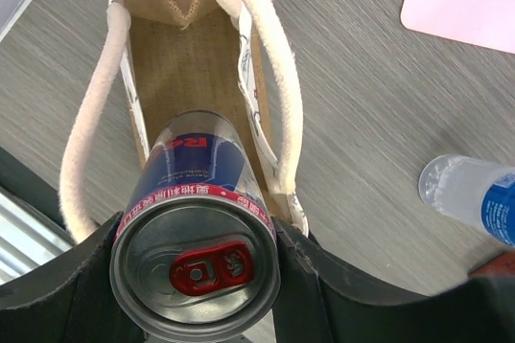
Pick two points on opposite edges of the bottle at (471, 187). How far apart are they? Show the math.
Actual span ≈ 6.3 cm
Opposite edges: (464, 222), (478, 159)
Apparent span = √((478 - 464)² + (222 - 159)²) = 65 px
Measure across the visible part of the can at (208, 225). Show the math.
Actual span ≈ 4.6 cm
Opposite edges: (116, 236), (271, 219)
Apparent span = √((271 - 116)² + (236 - 219)²) = 156 px
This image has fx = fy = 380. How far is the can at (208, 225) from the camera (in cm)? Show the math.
Depth = focal length · actual span / apparent span = 380 · 4.6 / 156 = 11.2 cm
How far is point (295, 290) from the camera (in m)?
0.10
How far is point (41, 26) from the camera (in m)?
0.36
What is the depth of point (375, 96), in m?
0.39
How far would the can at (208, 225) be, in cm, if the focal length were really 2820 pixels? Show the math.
Depth = focal length · actual span / apparent span = 2820 · 4.6 / 156 = 83.2 cm
